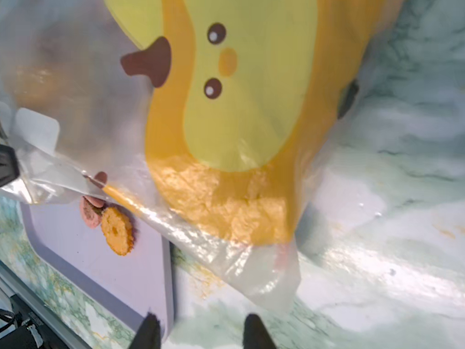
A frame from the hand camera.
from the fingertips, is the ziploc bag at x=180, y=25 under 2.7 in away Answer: Nope.
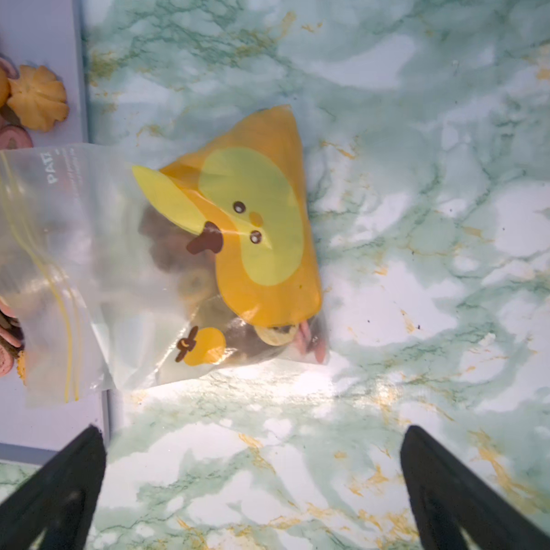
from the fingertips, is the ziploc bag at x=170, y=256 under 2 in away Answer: Nope.
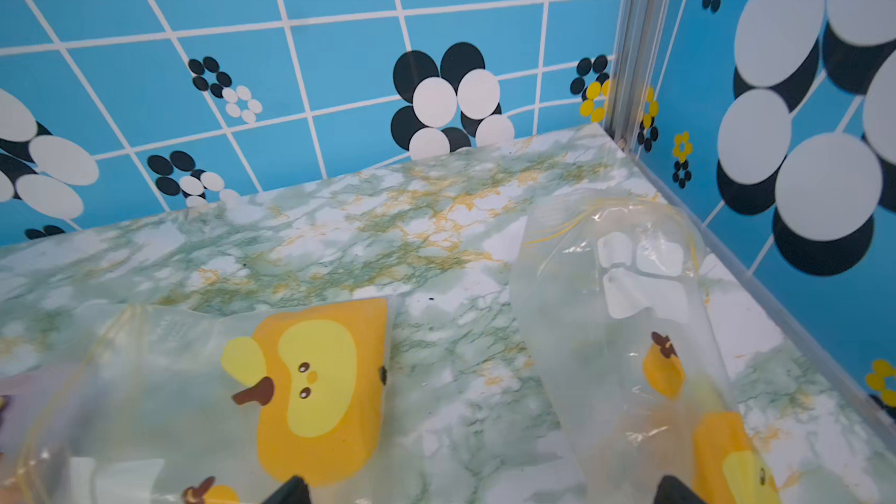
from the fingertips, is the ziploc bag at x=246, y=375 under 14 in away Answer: Yep.
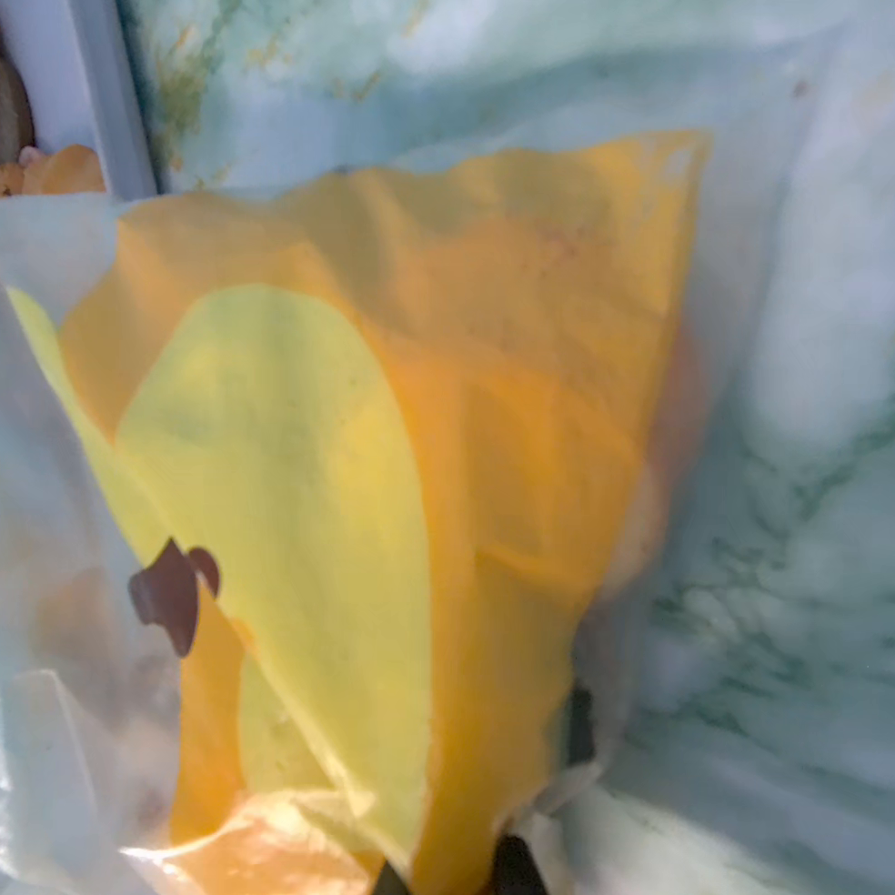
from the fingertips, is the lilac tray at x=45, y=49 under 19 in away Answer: Yep.
